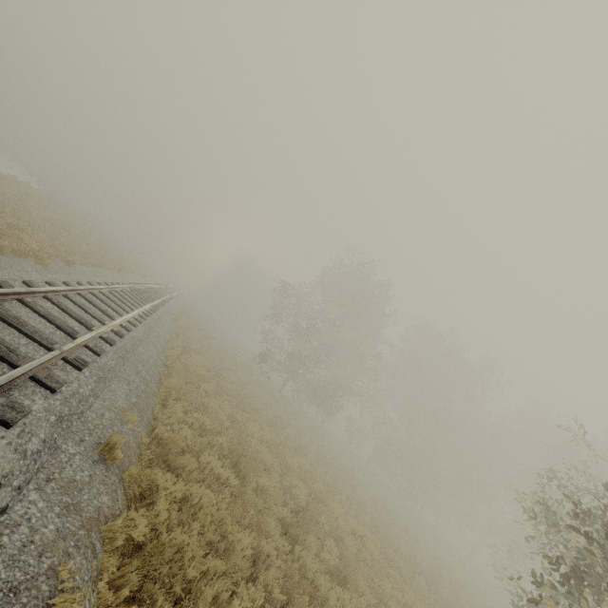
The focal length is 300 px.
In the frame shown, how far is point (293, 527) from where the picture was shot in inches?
289

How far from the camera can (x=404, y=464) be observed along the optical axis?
30.3 meters

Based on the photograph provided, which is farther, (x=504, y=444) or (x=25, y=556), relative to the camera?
(x=504, y=444)

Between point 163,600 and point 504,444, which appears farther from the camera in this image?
point 504,444

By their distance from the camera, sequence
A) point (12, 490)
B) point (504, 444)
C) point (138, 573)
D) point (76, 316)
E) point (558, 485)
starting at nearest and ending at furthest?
point (12, 490) < point (138, 573) < point (76, 316) < point (558, 485) < point (504, 444)

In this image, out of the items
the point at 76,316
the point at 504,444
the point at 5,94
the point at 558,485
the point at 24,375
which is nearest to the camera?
the point at 24,375

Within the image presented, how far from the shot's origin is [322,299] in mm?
34562

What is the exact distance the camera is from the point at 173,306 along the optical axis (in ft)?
95.7

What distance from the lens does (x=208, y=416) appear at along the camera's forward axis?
372 inches

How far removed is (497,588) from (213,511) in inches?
1332

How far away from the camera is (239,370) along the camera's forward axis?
2666cm

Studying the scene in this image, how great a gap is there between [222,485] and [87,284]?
31.1ft

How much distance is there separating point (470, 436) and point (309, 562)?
106 ft

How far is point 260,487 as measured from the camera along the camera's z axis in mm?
8516

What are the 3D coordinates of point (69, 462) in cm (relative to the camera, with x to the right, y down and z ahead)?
(-307, 208, 399)

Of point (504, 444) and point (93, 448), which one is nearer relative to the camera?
point (93, 448)

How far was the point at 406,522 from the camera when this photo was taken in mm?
21297

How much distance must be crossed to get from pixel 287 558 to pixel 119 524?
14.1ft

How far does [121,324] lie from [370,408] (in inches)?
1246

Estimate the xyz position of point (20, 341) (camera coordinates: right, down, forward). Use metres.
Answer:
(-4.86, 0.64, 5.21)

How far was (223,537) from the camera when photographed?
5.78 metres
